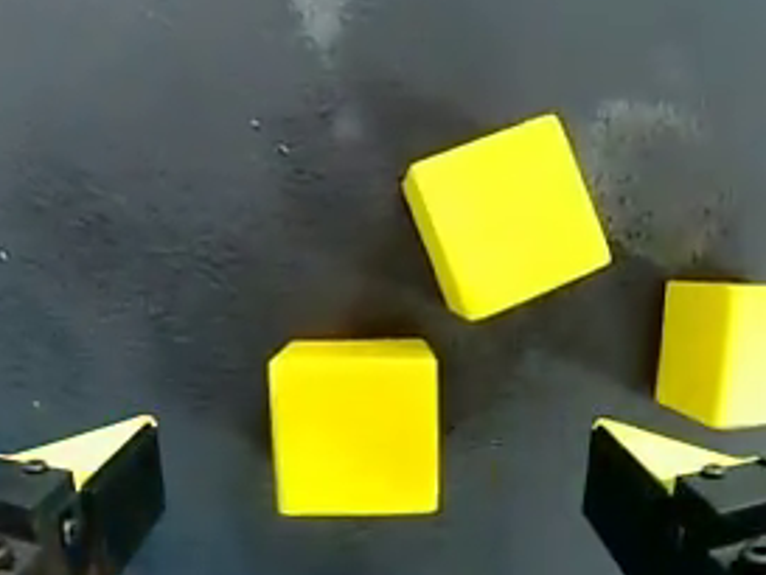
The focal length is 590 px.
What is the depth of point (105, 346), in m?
0.129
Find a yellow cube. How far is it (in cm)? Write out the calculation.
Location: (503, 208)
Edge pixels: (477, 142), (536, 297)
Size in the image = √((536 - 477)² + (297 - 142)²) = 166 px
Physical size ≈ 2.9 cm
Depth = focal length · physical size / size in the image = 590 · 2.9 / 166 = 10.3 cm
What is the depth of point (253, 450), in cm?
12.8
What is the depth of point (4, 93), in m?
0.132
